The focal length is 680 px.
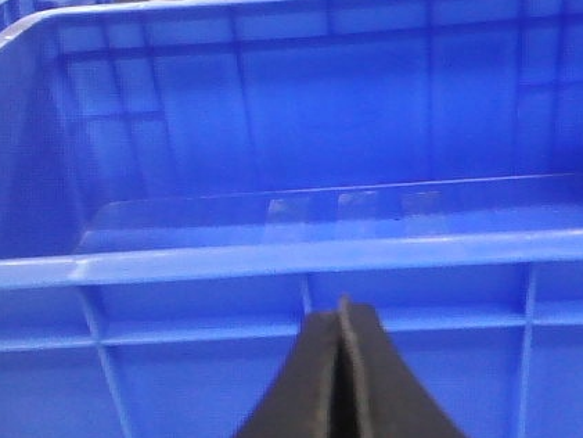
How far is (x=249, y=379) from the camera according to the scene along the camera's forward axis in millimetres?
224

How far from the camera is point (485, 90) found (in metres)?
0.480

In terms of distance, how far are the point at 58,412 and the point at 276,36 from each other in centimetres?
31.1

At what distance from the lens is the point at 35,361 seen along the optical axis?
0.735 feet

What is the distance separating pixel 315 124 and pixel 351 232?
0.087 m

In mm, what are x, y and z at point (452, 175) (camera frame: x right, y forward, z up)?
(125, 519, 34)

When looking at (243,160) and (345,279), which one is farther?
(243,160)

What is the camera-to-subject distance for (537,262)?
0.630 feet

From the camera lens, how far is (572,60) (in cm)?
46.3

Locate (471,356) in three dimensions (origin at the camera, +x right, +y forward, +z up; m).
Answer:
(0.057, 0.215, -0.043)

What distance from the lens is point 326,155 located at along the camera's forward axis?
1.705ft

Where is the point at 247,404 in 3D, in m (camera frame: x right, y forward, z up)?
(-0.014, 0.230, -0.061)

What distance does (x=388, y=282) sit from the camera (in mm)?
202

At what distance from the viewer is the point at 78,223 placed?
1.701 feet

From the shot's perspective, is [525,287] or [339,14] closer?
[525,287]

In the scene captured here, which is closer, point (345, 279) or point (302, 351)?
point (302, 351)

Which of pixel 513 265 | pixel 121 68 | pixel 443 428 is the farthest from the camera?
pixel 121 68

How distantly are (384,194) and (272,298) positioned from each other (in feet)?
1.071

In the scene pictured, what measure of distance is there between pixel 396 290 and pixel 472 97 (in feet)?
1.040

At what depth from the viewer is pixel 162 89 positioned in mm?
501

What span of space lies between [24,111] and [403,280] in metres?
0.333

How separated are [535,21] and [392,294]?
324mm

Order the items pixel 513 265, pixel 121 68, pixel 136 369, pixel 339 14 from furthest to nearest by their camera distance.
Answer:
pixel 121 68, pixel 339 14, pixel 136 369, pixel 513 265
